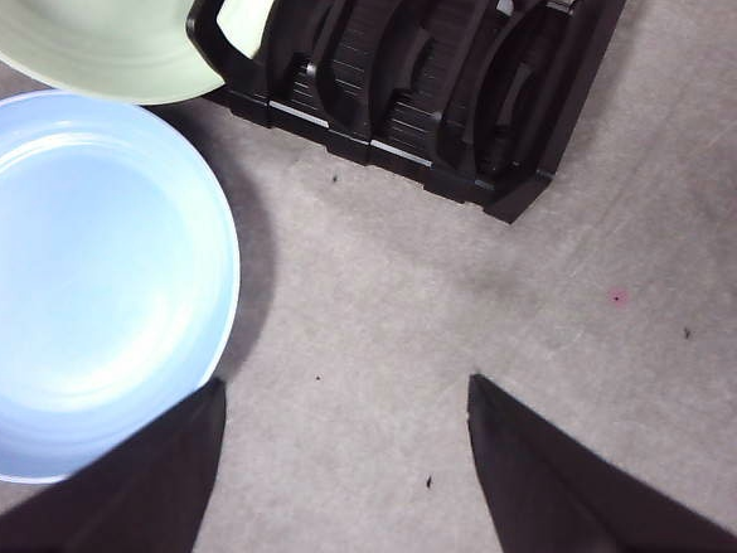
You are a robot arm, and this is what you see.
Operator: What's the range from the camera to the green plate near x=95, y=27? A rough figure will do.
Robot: Approx. 276 mm.
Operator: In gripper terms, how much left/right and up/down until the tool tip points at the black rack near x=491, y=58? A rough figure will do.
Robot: Right by 73 mm, then up by 63 mm.
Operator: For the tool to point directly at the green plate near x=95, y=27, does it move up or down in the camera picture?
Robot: Up.
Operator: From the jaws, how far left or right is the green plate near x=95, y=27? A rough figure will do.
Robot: Left by 121 mm.
